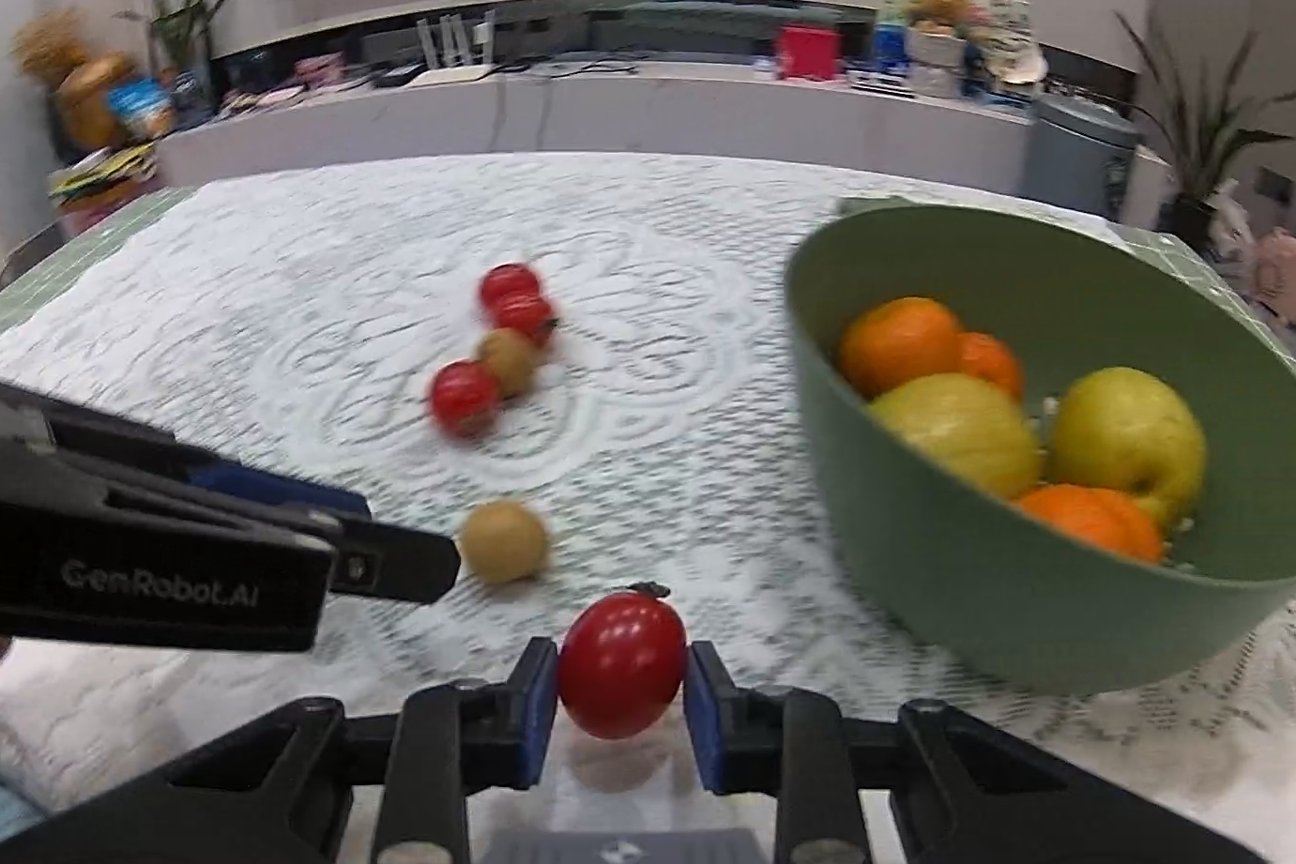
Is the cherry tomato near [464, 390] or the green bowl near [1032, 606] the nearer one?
the green bowl
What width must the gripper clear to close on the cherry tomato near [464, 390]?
approx. 2.7 centimetres
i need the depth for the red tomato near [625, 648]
approx. 13.6 centimetres
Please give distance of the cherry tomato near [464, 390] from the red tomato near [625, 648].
approx. 15.6 centimetres
